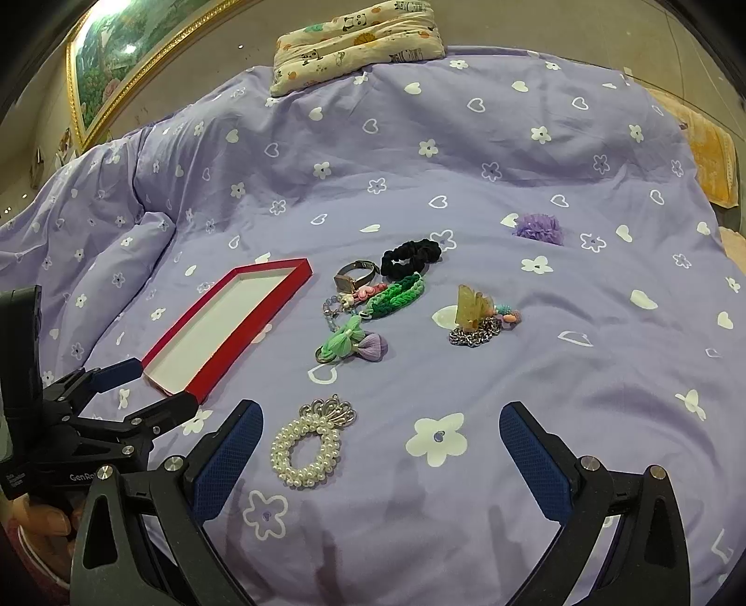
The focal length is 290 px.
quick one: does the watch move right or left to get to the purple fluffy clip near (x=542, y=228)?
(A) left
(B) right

(B)

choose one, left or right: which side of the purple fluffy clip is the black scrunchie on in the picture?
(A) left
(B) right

(A)

